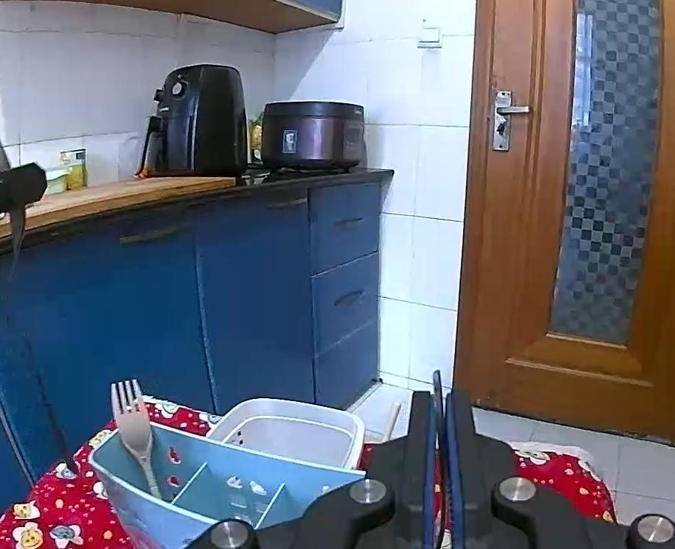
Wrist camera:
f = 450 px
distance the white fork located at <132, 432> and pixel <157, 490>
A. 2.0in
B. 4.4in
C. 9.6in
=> A
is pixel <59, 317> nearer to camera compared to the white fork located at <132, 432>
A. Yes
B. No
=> B
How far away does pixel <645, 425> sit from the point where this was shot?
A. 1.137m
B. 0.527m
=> A
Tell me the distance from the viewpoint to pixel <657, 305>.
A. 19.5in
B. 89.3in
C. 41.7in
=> C
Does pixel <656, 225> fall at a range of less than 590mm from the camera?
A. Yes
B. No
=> B
